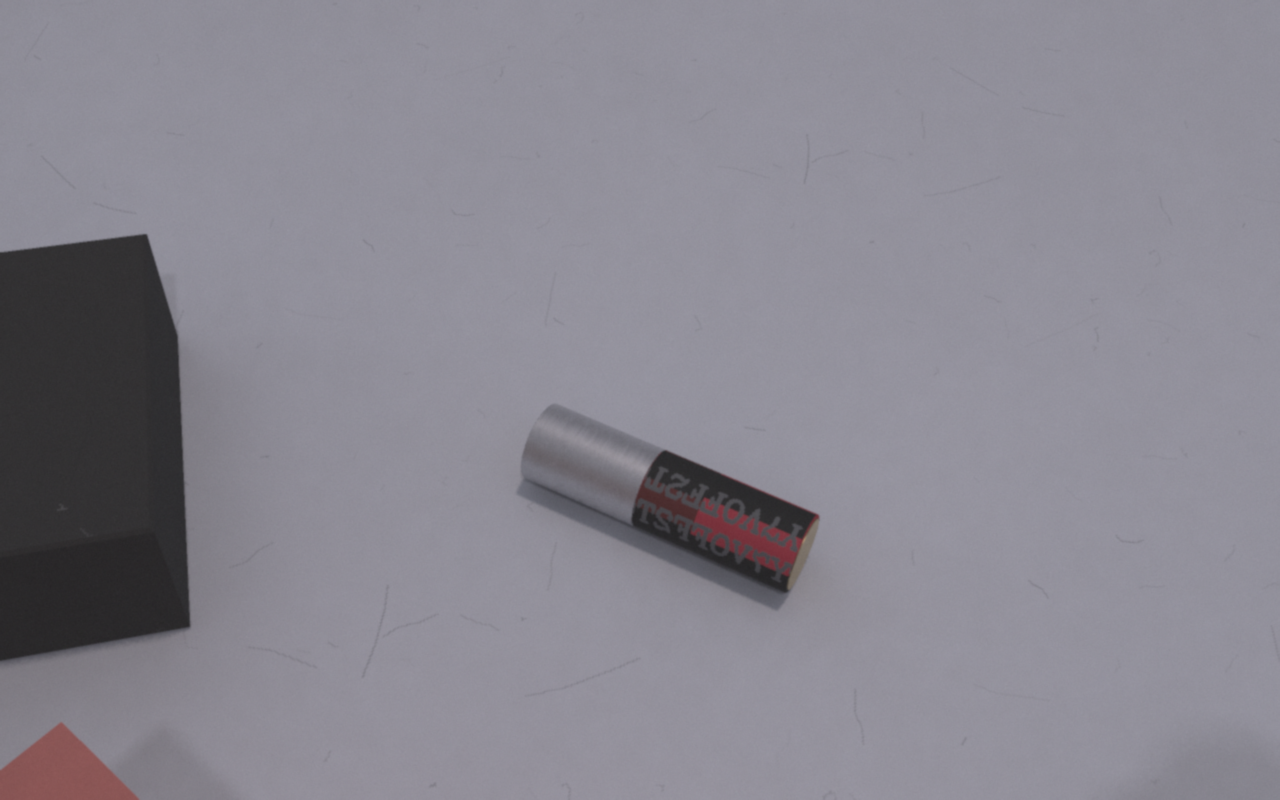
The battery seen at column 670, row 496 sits 29.8 cm from the camera.
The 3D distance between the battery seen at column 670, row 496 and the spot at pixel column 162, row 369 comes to 11.6 cm.
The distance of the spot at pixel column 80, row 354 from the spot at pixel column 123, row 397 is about 1.6 cm.
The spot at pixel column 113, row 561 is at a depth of 26.9 cm.
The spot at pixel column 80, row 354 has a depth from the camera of 29.2 cm.
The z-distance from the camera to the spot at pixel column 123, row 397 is 28.5 cm.
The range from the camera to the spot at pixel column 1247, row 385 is 35.0 cm.
